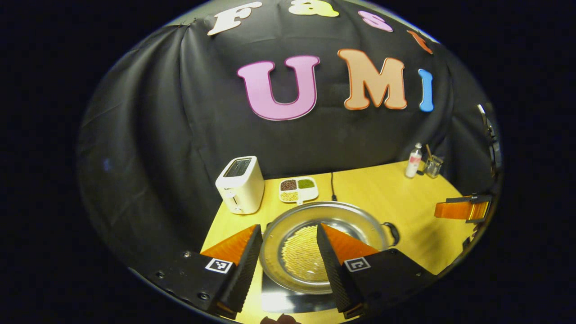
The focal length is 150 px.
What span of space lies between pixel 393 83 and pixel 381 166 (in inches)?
19.00

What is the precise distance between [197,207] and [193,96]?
58.4 centimetres

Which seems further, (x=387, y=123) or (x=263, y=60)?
(x=387, y=123)

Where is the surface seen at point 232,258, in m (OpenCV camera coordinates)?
(-0.039, 0.075, 0.075)

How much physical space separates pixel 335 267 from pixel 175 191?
26.39 inches

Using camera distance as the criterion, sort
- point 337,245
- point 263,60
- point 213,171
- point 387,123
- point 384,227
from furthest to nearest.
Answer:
point 213,171 > point 387,123 > point 263,60 > point 384,227 > point 337,245

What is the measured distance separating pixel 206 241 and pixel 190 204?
0.271m

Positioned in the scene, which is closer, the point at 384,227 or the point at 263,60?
the point at 384,227

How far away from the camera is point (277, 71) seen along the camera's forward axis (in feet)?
1.372

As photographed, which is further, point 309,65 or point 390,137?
point 390,137

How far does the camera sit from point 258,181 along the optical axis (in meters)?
0.548

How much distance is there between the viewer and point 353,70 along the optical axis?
0.381 metres

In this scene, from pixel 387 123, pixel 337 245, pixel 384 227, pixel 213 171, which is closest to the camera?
pixel 337 245

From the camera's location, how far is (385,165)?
0.648m

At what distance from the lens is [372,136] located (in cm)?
55.2

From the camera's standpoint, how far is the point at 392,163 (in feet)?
2.134

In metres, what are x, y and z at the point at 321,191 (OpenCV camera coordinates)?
(0.135, 0.126, 0.562)

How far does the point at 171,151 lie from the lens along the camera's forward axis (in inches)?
17.74

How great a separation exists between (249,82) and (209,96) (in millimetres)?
186

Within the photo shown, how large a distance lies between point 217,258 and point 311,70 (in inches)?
22.75

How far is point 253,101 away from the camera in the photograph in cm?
48.4

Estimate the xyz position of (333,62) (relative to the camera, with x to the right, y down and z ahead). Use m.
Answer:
(0.165, -0.419, 0.380)

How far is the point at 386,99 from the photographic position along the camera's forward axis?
1.433 ft
